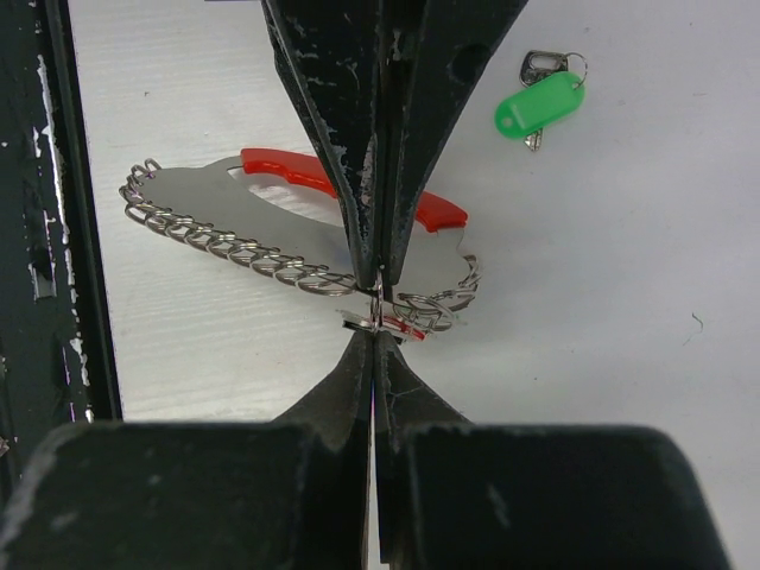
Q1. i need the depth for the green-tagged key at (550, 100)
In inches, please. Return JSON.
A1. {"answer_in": 9.2}

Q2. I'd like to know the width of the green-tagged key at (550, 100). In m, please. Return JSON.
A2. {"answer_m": 0.020}

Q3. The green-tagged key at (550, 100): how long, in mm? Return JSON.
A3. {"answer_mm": 49}

